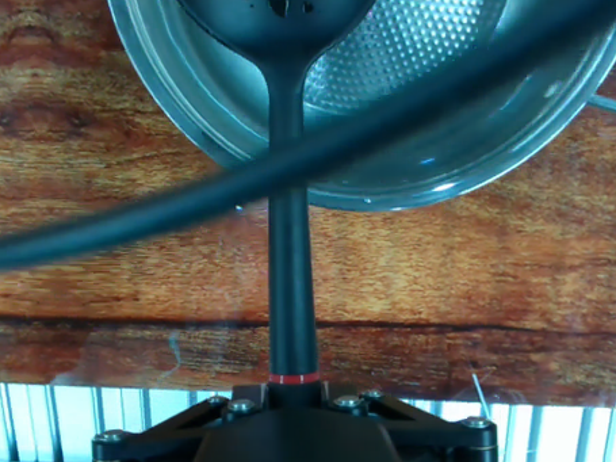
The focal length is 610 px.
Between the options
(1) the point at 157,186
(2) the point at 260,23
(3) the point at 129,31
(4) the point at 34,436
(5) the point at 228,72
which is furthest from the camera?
(4) the point at 34,436

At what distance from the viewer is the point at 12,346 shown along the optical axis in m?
0.501

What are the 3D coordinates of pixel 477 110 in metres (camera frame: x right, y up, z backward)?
(0.108, 0.077, -0.393)

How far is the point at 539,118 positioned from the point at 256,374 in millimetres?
293

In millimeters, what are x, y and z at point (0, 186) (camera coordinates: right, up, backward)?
(-233, 34, -463)

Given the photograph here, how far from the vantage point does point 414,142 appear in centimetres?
40.2

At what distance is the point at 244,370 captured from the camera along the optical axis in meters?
0.498

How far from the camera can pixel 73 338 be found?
496 millimetres

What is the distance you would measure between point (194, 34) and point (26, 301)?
0.257 meters

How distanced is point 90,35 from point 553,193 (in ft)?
1.140

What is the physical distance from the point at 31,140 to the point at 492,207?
0.343 meters

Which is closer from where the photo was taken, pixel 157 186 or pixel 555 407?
pixel 157 186

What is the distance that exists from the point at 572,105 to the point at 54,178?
356 mm

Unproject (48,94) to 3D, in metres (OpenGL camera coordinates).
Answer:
(-0.187, 0.098, -0.441)

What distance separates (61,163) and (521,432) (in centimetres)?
42.1

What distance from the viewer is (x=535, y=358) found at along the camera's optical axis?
48.4 cm

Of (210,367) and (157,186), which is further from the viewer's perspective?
(210,367)

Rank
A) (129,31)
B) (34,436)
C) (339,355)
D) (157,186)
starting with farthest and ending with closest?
(34,436), (339,355), (157,186), (129,31)

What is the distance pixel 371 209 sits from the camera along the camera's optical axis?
13.87 inches

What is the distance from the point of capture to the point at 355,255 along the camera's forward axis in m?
0.466

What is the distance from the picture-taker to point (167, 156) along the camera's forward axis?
45.1cm

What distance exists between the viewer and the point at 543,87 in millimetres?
360

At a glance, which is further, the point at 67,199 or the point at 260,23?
the point at 67,199
